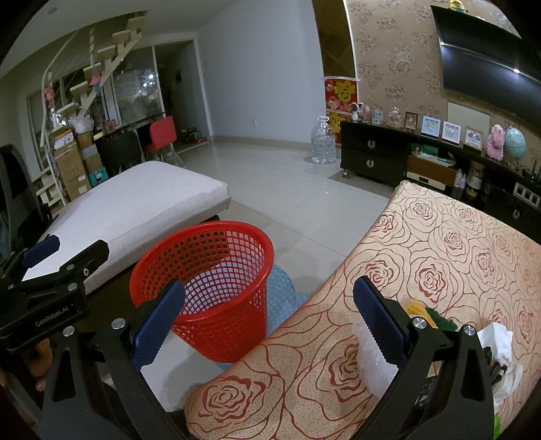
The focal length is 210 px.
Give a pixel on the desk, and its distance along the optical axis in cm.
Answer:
(440,244), 30.8 cm

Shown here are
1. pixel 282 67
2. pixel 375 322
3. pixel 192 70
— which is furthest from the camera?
pixel 192 70

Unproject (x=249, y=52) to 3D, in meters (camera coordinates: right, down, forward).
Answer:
(-0.244, -2.170, 1.993)

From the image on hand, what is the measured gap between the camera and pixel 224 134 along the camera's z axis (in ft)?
10.75

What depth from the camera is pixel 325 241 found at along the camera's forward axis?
97.6cm

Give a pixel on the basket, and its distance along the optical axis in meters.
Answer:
(216, 257), 0.378 meters

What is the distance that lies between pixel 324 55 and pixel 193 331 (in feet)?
7.03

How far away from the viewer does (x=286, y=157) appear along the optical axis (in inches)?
82.29

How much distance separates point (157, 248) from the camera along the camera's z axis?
1.024 ft

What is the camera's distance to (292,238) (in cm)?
102.2

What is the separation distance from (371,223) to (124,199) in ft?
3.76

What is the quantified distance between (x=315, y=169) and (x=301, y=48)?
131.0 cm

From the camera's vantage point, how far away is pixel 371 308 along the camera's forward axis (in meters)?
0.09

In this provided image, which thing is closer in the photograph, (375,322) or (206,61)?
(375,322)

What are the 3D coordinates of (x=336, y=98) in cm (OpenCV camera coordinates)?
(62.0, -114.5, 160.2)

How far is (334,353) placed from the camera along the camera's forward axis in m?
0.20

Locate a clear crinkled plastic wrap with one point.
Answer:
(375, 359)

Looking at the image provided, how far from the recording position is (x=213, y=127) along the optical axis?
344.4cm

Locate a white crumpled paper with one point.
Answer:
(497, 338)

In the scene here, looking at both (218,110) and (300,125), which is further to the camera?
(218,110)

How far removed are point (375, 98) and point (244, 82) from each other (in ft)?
5.88
